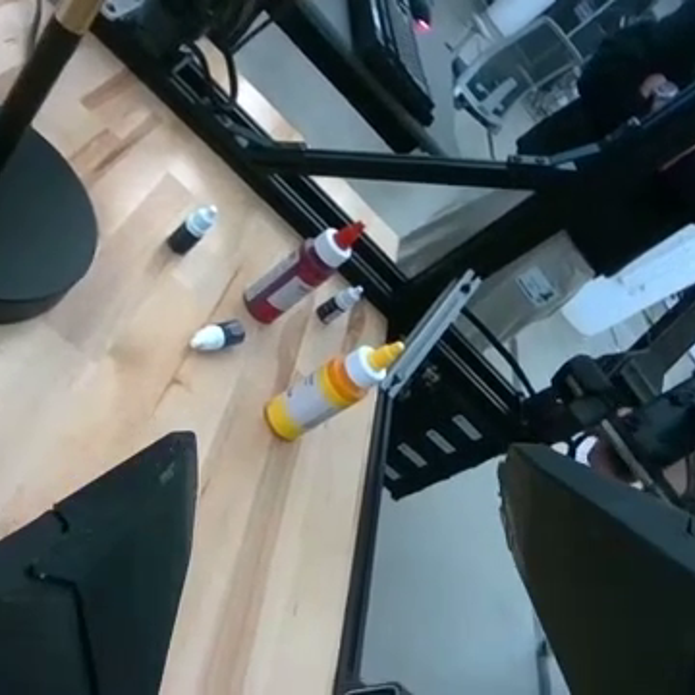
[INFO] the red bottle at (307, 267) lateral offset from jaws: 5 millimetres to the left
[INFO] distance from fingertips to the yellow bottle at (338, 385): 322 millimetres
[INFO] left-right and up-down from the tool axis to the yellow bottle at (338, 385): 16 millimetres to the right, then 112 millimetres down
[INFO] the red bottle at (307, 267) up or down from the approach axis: down
